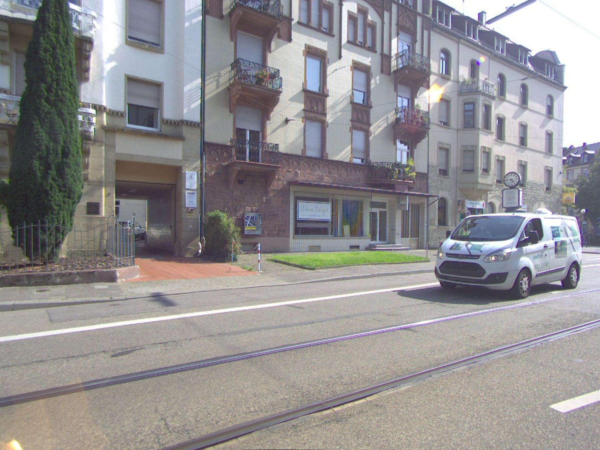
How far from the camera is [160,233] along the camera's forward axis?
2064cm

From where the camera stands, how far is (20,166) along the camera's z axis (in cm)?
861

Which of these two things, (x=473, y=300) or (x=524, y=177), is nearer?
(x=473, y=300)

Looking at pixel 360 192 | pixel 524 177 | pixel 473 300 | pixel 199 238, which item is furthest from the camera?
pixel 524 177

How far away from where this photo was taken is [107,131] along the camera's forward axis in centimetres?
1447

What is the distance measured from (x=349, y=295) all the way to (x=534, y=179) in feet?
115

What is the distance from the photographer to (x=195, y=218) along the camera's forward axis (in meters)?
16.5

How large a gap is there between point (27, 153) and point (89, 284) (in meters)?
3.38

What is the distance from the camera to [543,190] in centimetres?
3685

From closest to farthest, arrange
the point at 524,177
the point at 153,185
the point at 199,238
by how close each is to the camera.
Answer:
the point at 199,238
the point at 153,185
the point at 524,177

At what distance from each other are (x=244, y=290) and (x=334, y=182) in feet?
44.1

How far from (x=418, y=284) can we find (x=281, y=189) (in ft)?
35.1

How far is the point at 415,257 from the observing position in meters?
17.1

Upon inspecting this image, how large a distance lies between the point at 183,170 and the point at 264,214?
4623 millimetres

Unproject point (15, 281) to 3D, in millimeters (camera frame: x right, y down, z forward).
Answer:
(-6496, 1233, 8143)

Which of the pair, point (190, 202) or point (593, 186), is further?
point (593, 186)

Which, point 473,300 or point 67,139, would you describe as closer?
point 473,300

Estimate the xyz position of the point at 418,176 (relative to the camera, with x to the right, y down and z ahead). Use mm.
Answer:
(8153, -3185, 25907)

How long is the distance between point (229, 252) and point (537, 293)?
9801 mm

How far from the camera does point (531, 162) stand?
35.4 metres

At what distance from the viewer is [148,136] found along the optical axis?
50.4 ft

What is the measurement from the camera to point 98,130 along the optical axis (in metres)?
14.1

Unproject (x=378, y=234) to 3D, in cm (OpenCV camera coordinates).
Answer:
(533, 61, 2536)
